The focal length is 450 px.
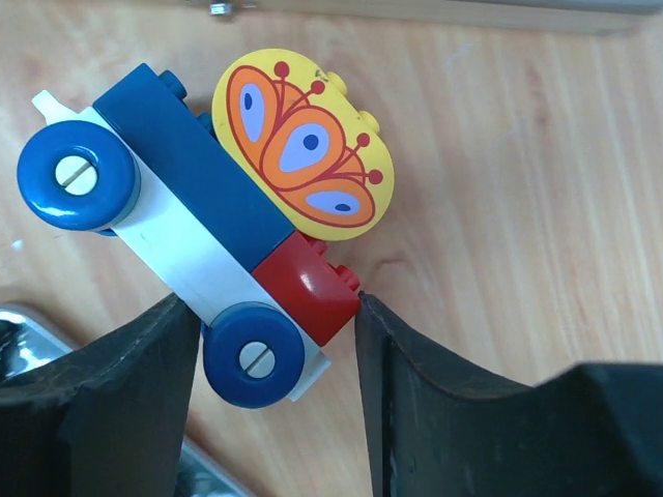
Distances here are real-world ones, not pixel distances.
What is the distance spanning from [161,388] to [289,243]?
53mm

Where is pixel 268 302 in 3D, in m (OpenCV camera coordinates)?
(-0.019, 0.016, 0.130)

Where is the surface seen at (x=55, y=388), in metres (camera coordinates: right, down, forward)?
(-0.044, 0.022, 0.067)

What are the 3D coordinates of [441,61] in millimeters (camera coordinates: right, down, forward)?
(40, -69, 167)

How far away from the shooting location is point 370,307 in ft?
0.432

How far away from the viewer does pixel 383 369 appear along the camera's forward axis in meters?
0.114

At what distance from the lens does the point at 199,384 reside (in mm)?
179

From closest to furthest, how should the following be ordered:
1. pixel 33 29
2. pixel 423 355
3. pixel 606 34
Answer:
pixel 423 355 → pixel 33 29 → pixel 606 34

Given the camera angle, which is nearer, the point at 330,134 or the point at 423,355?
the point at 423,355

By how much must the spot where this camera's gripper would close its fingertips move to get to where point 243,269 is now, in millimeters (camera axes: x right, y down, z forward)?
(-7, -11, -20)

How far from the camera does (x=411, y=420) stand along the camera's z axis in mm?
89

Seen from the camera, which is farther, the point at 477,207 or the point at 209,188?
the point at 477,207

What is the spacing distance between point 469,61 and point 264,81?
83mm

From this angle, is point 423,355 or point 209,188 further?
point 209,188

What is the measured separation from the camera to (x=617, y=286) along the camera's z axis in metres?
0.193

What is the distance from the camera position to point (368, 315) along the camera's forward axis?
0.133 m

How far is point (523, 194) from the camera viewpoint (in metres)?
0.180

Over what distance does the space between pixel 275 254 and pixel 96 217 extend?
0.049 metres

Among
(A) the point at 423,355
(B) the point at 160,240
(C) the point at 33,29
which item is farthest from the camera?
(C) the point at 33,29

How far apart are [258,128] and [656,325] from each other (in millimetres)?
185

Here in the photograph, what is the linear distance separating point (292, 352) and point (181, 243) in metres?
0.044

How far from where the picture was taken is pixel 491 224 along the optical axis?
0.594ft

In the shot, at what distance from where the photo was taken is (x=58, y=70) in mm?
151

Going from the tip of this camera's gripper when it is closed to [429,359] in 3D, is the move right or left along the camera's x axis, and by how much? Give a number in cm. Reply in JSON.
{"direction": "right", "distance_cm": 3.7}

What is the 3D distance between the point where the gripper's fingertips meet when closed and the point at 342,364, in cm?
5.3

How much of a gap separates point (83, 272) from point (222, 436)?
0.088 meters

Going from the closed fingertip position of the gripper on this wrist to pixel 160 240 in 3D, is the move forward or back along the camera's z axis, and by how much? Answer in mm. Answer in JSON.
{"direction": "back", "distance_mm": 26}
